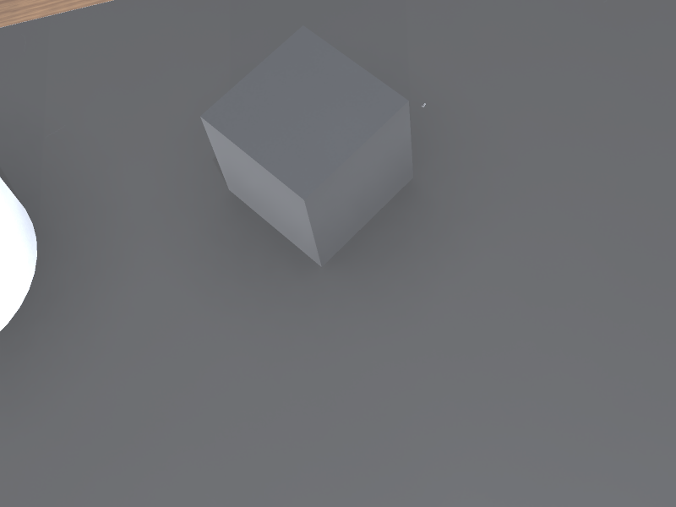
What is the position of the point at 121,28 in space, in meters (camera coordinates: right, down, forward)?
(-0.084, -0.087, 0.384)

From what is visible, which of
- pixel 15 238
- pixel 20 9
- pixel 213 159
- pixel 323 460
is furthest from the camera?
pixel 20 9

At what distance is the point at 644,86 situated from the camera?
0.35m

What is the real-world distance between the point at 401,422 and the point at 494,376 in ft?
0.11

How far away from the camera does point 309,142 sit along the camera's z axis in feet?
0.98

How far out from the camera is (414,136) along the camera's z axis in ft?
1.15

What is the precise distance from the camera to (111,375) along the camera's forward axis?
0.32m

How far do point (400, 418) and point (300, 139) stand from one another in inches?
3.56

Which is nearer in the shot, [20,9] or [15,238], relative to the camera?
[15,238]

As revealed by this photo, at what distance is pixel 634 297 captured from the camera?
0.32 meters

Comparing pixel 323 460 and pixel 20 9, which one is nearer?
pixel 323 460

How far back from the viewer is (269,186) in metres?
0.30

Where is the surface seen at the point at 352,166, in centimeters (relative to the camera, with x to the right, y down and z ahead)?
(0.4, -2.6, 30.0)

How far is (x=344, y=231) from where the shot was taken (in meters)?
0.33

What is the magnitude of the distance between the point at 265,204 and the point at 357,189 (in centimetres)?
3.2

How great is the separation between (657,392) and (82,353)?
183mm

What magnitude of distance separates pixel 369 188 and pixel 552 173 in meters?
0.07

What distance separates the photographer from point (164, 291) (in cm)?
33.2

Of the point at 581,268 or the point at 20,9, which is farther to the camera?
the point at 20,9

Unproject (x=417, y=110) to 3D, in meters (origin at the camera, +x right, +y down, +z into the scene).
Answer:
(0.028, -0.051, 0.354)

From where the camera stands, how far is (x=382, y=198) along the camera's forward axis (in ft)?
1.09

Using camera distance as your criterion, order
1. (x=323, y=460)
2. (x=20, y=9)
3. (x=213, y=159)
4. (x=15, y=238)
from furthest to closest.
(x=20, y=9) > (x=213, y=159) > (x=15, y=238) > (x=323, y=460)

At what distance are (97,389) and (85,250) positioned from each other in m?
0.05
